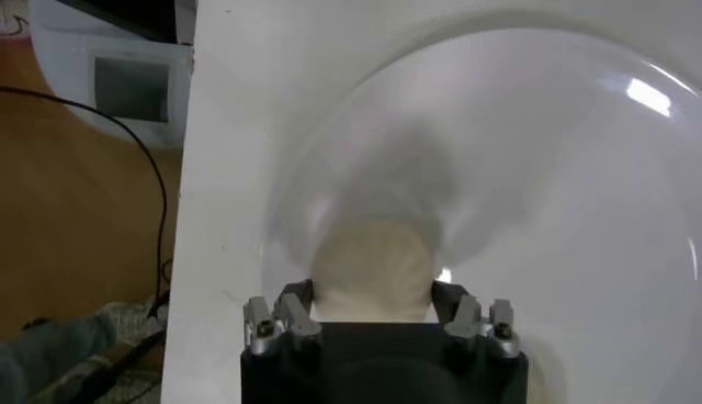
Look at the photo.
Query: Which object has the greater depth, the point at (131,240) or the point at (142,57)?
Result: point at (131,240)
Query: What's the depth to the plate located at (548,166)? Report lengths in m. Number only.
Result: 0.233
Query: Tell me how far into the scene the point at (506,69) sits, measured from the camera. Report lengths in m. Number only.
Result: 0.219
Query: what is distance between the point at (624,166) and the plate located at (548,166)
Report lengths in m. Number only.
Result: 0.046
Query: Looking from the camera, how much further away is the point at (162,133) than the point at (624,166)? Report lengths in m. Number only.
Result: 0.592
